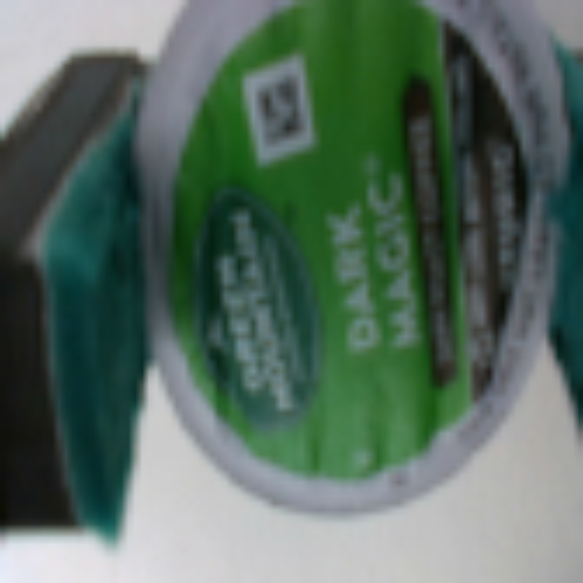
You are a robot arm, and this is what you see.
Where along the depth axis is point (364, 38), counting from the camera? In metres, please.
roughly 0.086 meters
How far into the scene is point (329, 86), counting from the camera? In metres, please.
roughly 0.090 meters
what is distance between point (406, 121) and point (329, 86)
In metres, please.
roughly 0.015 meters
What depth would a depth sensor at the camera report for point (406, 121)? In metres, please.
roughly 0.090 meters
